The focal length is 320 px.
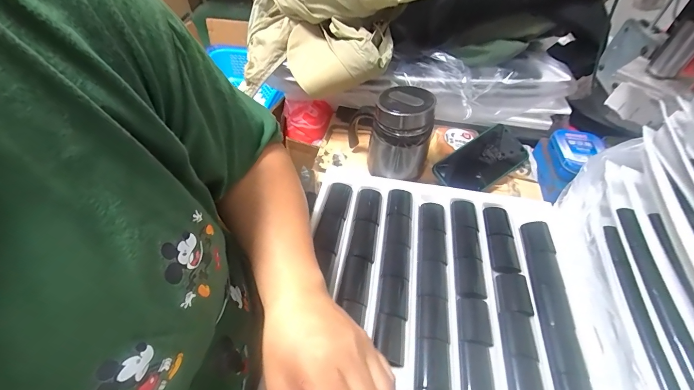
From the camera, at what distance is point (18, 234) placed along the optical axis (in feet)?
0.442

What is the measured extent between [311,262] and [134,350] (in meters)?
0.142

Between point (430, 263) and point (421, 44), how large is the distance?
14.86 inches

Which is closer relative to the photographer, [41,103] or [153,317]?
[41,103]

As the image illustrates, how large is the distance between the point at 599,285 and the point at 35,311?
45.7 centimetres

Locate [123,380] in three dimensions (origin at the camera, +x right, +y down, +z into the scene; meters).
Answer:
(-0.121, 0.100, 0.172)

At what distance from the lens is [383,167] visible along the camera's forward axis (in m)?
0.496

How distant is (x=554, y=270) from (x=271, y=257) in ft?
1.081

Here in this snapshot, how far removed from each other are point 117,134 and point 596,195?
46.5cm

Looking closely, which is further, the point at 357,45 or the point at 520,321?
the point at 357,45

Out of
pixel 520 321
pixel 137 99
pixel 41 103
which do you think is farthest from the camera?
pixel 520 321

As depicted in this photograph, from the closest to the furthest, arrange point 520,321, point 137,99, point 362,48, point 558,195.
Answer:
point 137,99 → point 520,321 → point 558,195 → point 362,48

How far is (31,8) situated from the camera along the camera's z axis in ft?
0.460

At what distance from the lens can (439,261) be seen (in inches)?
15.10

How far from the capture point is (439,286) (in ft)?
1.202

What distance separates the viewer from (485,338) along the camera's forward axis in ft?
1.097

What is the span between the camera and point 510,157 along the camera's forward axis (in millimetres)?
660

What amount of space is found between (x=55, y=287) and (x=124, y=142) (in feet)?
0.249

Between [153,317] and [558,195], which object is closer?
[153,317]

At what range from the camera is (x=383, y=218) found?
0.439m

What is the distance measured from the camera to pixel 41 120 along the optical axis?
146mm

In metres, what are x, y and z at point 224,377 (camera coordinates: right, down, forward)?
(-0.099, 0.147, 0.257)

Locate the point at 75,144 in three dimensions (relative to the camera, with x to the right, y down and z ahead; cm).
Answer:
(-13.2, -2.5, 15.5)
